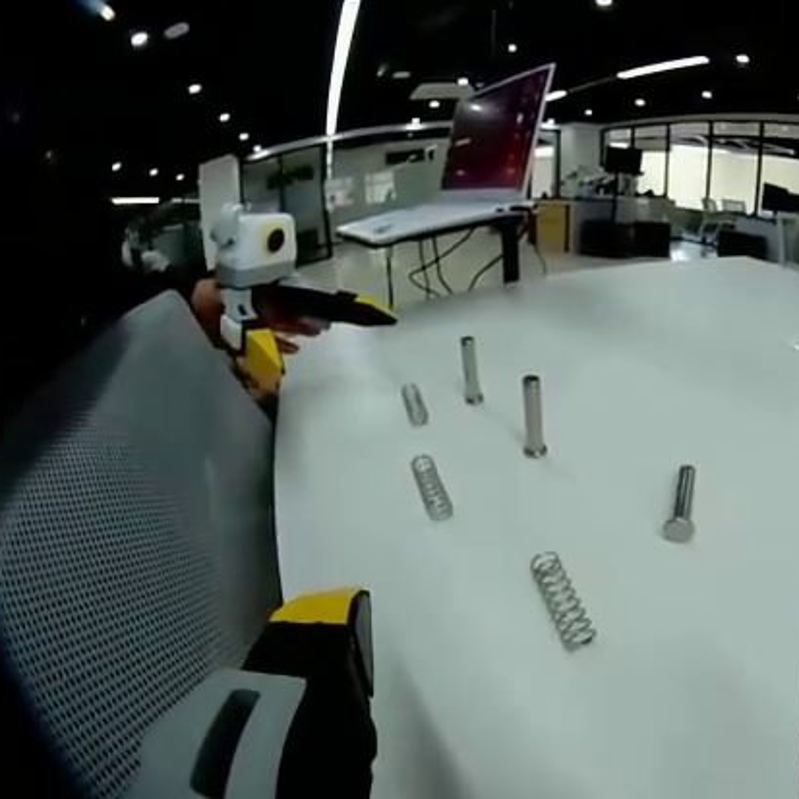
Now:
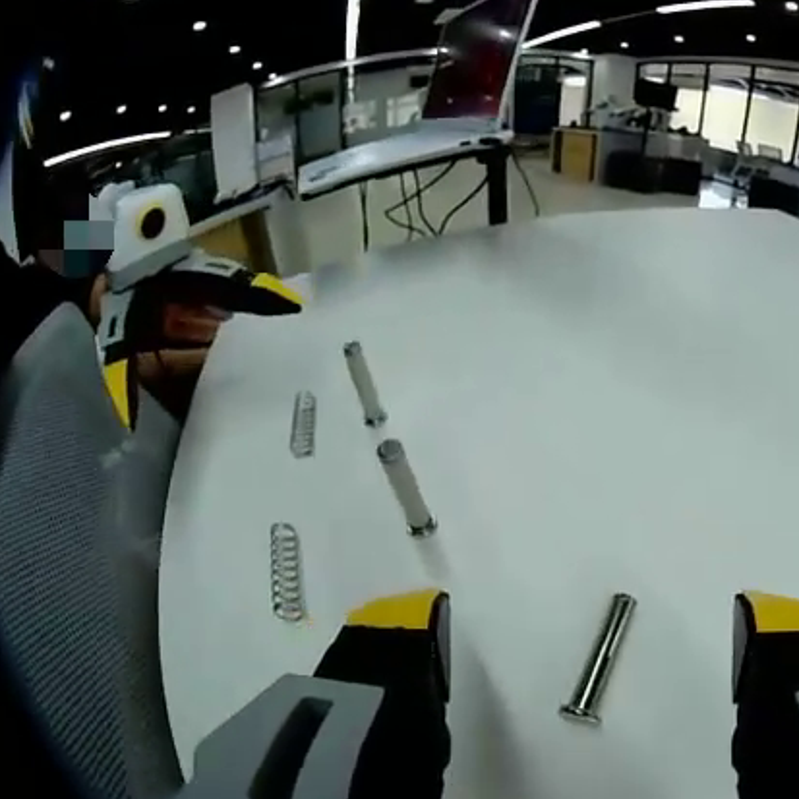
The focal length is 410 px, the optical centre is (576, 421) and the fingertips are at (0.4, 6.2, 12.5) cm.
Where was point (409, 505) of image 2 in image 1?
[530, 430]
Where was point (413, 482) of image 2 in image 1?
[538, 409]
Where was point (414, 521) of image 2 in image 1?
[531, 446]
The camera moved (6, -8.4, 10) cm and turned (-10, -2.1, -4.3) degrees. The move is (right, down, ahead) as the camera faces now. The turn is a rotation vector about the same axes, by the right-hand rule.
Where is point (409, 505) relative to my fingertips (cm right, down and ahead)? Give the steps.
Same point in image 1: (530, 430)
Lens distortion: small
Without the rotation = (530, 430) rotated by (10, 2.1, 4.3) degrees = (547, 355)
Shift in y = 355 - 505 = -150 px
Pixels from centre = 355 - 421 = -66 px
Depth = (focal length * move down - pixels from centre * move ahead) / shift = (410 * (-8.4) - (-66) * 10) / (-150) = (-3444 - (-660)) / (-150) = -2784 / (-150) = 18.6 cm
Right of the camera: about -8.2 cm
Down from the camera: about 4.1 cm
From the fingertips = (right, down, depth) - fingertips = (-8.2, 4.1, 18.6) - (0.4, 6.2, 12.5) = (-8.6, -2.1, 6.1) cm
Between the fingers? no
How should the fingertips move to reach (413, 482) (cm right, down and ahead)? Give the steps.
Same point in image 1: (538, 409)
Lens distortion: small
Without the rotation = (538, 409) rotated by (10, 2.1, 4.3) degrees = (556, 334)
Shift in y = 334 - 482 = -148 px
Pixels from centre = 334 - 421 = -87 px
Depth = (focal length * move down - pixels from centre * move ahead) / shift = (410 * (-8.4) - (-87) * 10) / (-148) = (-3444 - (-870)) / (-148) = -2574 / (-148) = 17.4 cm
Right of the camera: about -7.4 cm
Down from the camera: about 2.8 cm
From the fingertips = (right, down, depth) - fingertips = (-7.4, 2.8, 17.4) - (0.4, 6.2, 12.5) = (-7.8, -3.4, 4.9) cm
Between the fingers? no
